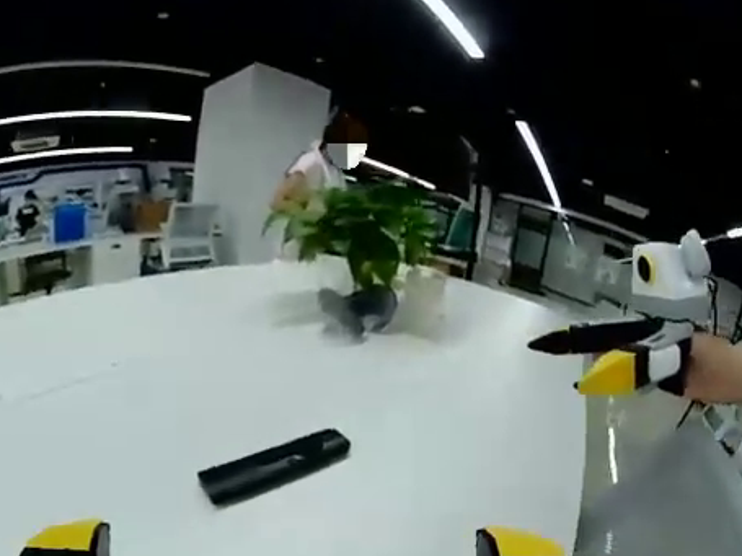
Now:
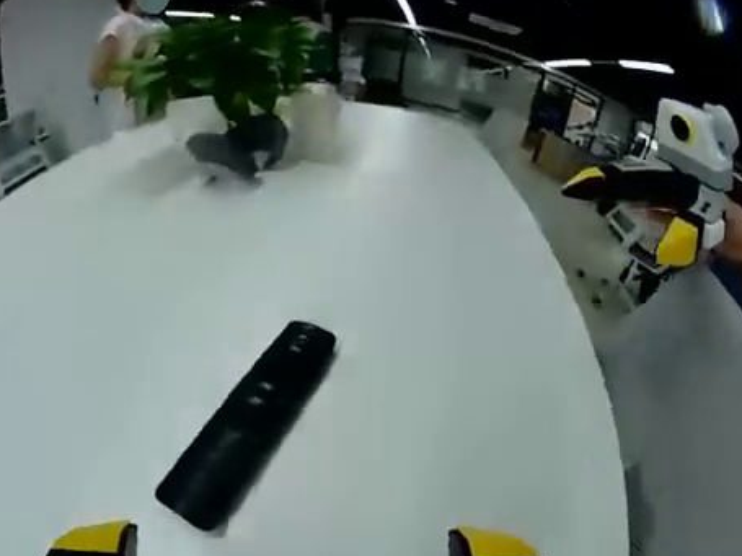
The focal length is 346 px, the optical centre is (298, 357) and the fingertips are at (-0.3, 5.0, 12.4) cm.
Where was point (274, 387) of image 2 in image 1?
[302, 458]
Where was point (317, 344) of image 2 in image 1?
[336, 444]
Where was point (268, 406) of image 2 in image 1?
[288, 467]
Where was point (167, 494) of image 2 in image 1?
[205, 476]
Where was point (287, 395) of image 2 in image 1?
[299, 467]
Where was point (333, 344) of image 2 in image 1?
[347, 450]
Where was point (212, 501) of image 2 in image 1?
[230, 490]
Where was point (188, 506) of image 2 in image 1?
[215, 485]
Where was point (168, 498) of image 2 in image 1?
[206, 478]
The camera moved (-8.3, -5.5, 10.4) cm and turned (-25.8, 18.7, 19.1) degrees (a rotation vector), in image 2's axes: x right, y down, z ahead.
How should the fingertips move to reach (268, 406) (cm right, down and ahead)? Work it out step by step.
In image 1: (288, 467)
Lens distortion: small
With the camera's turn undone = (288, 467) rotated by (25.8, -18.7, -19.1) degrees = (184, 327)
Parallax in x = 184 − 268 = -84 px
Pixels from centre = 184 − 298 = -114 px
Depth = (focal length × move right − pixels from centre × move ahead) / parallax = (346 × (-8.3) − (-114) × 10.4) / (-84) = (-2871.8 − (-1185.6)) / (-84) = -1686.2 / (-84) = 20.1 cm
Right of the camera = (x − centre x) × depth / focal length = (268 − 298) × 20.1 / 346 = -1.7 cm
Down from the camera = (y − centre y) × depth / focal length = (406 − 357) × 20.1 / 346 = 2.8 cm
From the fingertips = (right, down, depth) − fingertips = (-1.7, 2.8, 20.1) − (-0.3, 5.0, 12.4) = (-1.4, -2.2, 7.7) cm
Would the fingertips close on that exact spot? no
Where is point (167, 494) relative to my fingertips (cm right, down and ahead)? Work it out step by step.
In image 1: (205, 476)
Lens distortion: large, but it mostly cancels out here
With the camera's turn undone = (205, 476) rotated by (25.8, -18.7, -19.1) degrees = (103, 367)
Parallax in y = 367 − 494 = -127 px
Pixels from centre = 367 − 357 = 10 px
Depth = (focal length × move down − pixels from centre × move ahead) / parallax = (346 × (-5.5) − 10 × 10.4) / (-127) = (-1903 − 104) / (-127) = -2007 / (-127) = 15.8 cm
Right of the camera ≈ -6.7 cm
Down from the camera ≈ 7.0 cm
From the fingertips = (right, down, depth) − fingertips = (-6.7, 7.0, 15.8) − (-0.3, 5.0, 12.4) = (-6.4, 2.0, 3.4) cm
Would the fingertips close on that exact spot? no
